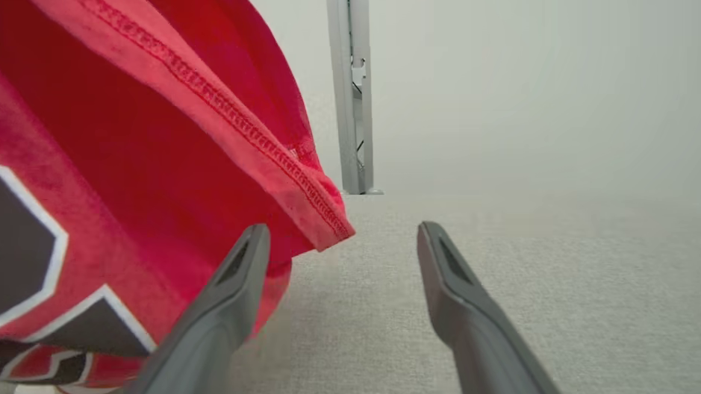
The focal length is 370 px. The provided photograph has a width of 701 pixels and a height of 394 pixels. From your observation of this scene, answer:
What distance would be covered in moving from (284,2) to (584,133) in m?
0.605

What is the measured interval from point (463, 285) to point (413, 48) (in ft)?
2.160

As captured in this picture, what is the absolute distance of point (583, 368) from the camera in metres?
0.227

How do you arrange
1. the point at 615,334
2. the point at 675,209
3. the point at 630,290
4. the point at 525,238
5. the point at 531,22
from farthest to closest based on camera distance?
the point at 531,22, the point at 675,209, the point at 525,238, the point at 630,290, the point at 615,334

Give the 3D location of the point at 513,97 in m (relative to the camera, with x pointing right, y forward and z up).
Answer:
(0.299, 0.684, 0.184)

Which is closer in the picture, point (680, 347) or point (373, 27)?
point (680, 347)

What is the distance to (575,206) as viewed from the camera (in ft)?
1.396

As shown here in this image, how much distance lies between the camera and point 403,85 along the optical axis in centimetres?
69.7

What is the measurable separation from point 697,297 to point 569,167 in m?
0.495

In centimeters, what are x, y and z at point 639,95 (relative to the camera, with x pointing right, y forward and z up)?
(51.6, 65.9, 18.1)

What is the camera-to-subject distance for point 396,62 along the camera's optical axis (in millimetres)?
681

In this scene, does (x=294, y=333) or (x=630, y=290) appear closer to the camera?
(x=294, y=333)

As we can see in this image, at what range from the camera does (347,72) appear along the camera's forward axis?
2.276 ft

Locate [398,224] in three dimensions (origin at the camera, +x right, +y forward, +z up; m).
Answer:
(0.051, 0.393, -0.029)

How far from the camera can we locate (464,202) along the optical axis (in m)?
0.439

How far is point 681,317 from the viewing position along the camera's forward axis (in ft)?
0.860

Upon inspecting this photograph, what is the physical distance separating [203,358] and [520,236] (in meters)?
0.357

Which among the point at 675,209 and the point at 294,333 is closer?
the point at 294,333

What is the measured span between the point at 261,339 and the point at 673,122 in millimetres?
810

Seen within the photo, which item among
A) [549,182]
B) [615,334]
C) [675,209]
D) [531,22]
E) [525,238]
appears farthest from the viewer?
[549,182]

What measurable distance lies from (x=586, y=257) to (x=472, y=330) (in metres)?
0.317

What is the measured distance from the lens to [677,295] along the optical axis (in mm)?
283

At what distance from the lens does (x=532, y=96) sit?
0.680 meters
